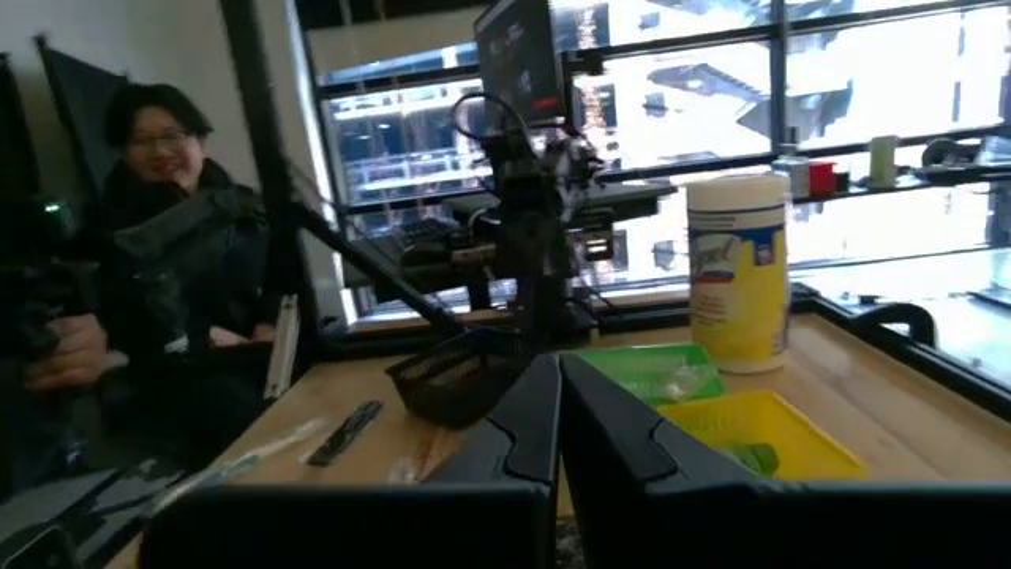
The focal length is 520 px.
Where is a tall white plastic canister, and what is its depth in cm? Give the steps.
Pixel: (738, 204)
Opposite edges: (737, 176), (737, 372)
Size in the image = 372 - 176 = 196 px
Physical size ≈ 21.0 cm
Distance = focal length × physical size / size in the image = 520 × 21.0 / 196 = 55.7 cm
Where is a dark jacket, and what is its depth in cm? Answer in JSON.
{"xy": [229, 291], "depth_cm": 91.1}
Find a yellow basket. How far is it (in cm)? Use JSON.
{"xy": [749, 418], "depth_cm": 40.4}
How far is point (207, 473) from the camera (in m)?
0.491
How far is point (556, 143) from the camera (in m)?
0.783
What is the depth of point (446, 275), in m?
1.022
